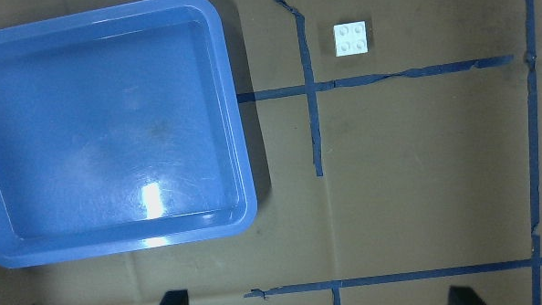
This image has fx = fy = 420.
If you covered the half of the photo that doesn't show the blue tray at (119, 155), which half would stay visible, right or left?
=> Left
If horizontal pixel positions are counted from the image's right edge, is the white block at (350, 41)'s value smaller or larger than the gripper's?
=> Smaller
